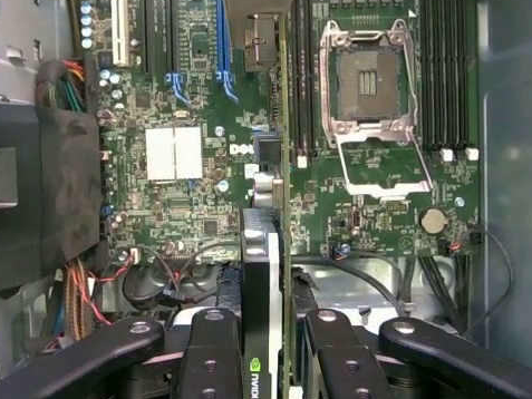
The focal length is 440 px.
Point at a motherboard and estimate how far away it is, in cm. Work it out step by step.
Pixel: (375, 161)
Edge pixels: (93, 75), (476, 64)
Span in pixels = √((476 - 93)² + (75 - 64)²) = 383 px
Actual span ≈ 30.9 cm
Depth = focal length · actual span / span in pixels = 440 · 30.9 / 383 = 35.5 cm
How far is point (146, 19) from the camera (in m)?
0.352
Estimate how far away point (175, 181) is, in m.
0.354
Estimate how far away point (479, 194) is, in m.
0.359
